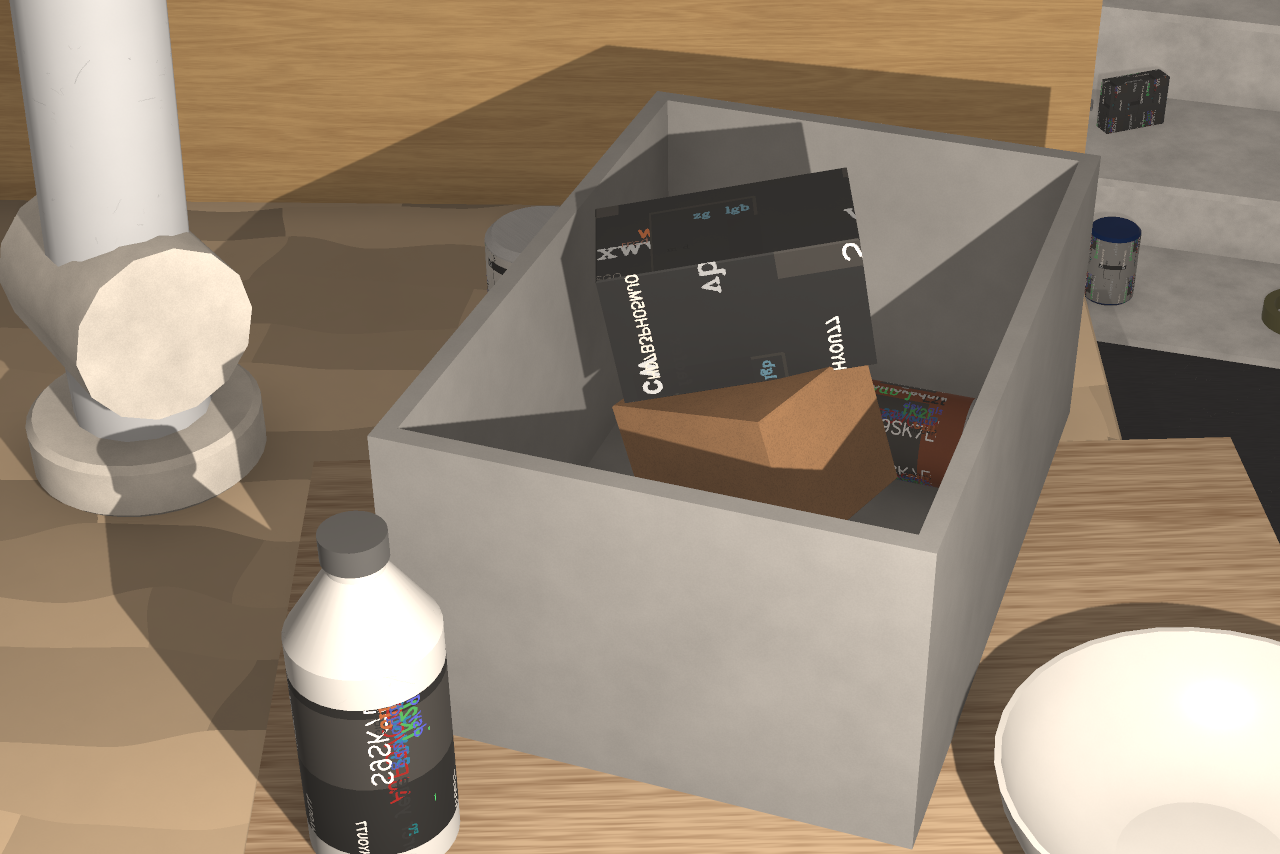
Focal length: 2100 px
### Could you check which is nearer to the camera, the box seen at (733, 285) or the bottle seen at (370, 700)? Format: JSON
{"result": "bottle"}

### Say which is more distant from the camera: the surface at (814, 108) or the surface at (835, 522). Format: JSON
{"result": "surface at (814, 108)"}

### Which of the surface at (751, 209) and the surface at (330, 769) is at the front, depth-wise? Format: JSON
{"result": "surface at (330, 769)"}

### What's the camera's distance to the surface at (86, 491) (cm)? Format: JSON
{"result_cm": 116.6}

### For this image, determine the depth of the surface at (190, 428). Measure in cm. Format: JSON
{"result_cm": 118.6}

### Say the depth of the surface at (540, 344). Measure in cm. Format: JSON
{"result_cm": 109.6}

